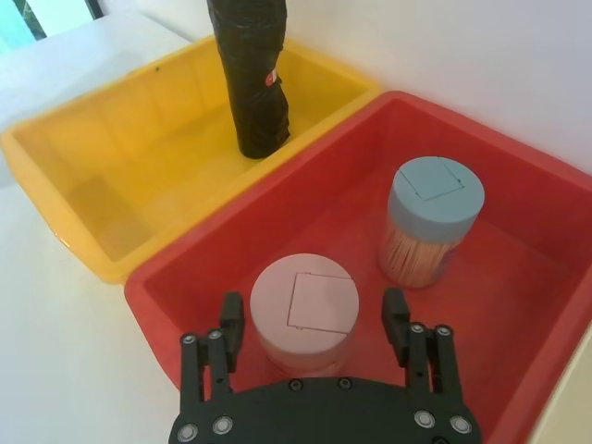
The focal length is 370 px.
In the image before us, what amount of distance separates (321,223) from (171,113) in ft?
0.619

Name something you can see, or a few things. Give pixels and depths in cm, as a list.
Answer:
- pink-lidded jar (305, 299): 16.1 cm

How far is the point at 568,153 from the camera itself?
0.756 ft

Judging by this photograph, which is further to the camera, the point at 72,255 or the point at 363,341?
the point at 72,255

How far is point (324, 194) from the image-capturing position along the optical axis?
276mm

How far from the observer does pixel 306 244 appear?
0.900ft

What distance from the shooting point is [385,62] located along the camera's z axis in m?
0.293

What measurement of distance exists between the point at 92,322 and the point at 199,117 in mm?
221

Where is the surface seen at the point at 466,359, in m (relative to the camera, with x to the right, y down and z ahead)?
(0.104, 0.083, 0.219)

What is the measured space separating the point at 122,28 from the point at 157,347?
1.715 ft

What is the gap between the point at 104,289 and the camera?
0.884ft

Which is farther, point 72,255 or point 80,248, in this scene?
point 72,255

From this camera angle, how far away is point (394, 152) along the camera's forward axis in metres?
0.303

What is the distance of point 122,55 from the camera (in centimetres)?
47.4

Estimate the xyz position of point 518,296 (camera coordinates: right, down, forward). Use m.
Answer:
(0.150, 0.050, 0.242)

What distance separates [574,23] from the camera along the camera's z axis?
186mm

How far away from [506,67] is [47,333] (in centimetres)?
35.3

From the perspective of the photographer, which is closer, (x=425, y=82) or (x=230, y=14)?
(x=230, y=14)
